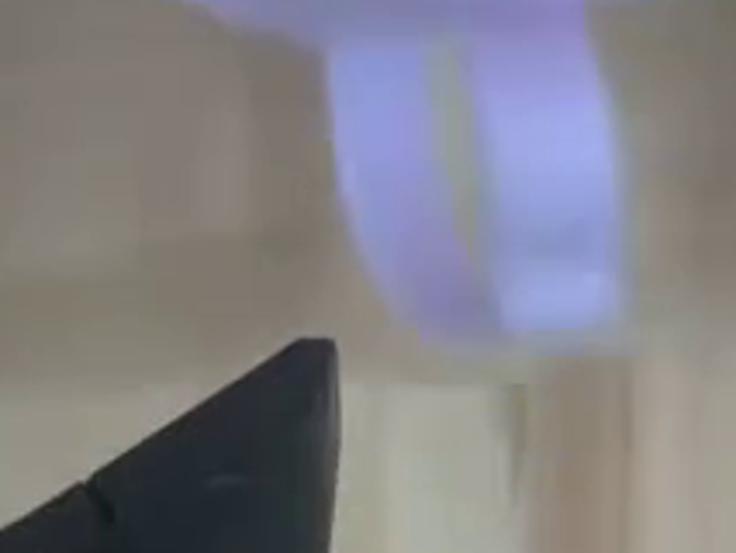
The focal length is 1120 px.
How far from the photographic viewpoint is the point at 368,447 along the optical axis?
13.23 inches

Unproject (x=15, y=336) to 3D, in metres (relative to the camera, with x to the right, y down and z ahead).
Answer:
(-0.050, 0.008, 0.168)

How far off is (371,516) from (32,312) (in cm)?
18.9

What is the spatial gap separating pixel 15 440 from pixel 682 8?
0.21 meters

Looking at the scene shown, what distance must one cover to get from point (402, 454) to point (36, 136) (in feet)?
0.65

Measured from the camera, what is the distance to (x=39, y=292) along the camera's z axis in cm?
16.8

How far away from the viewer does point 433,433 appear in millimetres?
341

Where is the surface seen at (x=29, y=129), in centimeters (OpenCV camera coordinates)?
(-4.8, -2.1, 16.6)

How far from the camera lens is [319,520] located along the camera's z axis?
0.323 feet

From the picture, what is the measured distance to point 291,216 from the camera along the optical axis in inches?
6.92

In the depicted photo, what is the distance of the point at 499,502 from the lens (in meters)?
0.35

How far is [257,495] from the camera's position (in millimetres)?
82

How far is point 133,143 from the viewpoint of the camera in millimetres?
169

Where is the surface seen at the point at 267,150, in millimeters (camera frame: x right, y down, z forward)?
(-15, -20, 174)

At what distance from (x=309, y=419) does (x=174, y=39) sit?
9.3 centimetres

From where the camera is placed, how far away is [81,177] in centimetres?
16.8

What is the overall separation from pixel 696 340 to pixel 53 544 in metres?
0.15
